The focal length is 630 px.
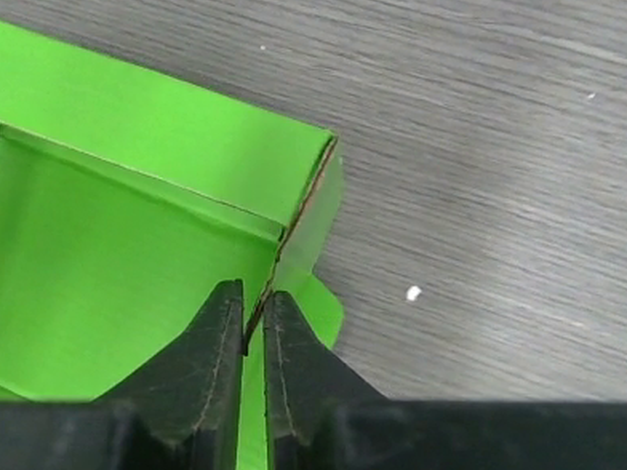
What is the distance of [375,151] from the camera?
0.208 m

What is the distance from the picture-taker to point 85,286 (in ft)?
0.688

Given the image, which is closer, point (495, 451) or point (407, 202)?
point (495, 451)

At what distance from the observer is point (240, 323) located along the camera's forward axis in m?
0.128

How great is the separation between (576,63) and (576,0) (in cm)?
2.0

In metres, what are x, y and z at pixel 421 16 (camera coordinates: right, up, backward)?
(0.035, 0.071, -0.206)

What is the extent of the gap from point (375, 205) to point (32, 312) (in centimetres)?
12.3

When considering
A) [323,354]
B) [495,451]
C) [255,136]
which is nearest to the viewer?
[495,451]

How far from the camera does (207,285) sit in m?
0.209

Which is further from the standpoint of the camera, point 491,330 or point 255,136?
point 491,330

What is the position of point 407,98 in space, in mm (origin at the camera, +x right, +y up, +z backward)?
(30, 45, -207)

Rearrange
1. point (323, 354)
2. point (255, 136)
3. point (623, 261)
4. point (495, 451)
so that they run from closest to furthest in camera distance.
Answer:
1. point (495, 451)
2. point (323, 354)
3. point (255, 136)
4. point (623, 261)

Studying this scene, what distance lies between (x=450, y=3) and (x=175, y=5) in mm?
92

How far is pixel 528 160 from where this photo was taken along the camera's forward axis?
20.5 cm

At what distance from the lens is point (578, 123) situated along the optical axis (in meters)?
0.204

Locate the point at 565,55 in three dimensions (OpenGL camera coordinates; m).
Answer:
(0.079, 0.057, -0.204)

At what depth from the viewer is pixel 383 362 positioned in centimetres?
21.0

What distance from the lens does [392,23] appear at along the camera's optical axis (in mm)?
207

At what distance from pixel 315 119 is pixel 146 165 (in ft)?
0.295

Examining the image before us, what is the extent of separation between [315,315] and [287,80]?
0.258 ft

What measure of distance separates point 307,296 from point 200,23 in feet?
0.327

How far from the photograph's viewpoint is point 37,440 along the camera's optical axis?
0.033 meters

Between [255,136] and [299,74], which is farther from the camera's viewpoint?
[299,74]
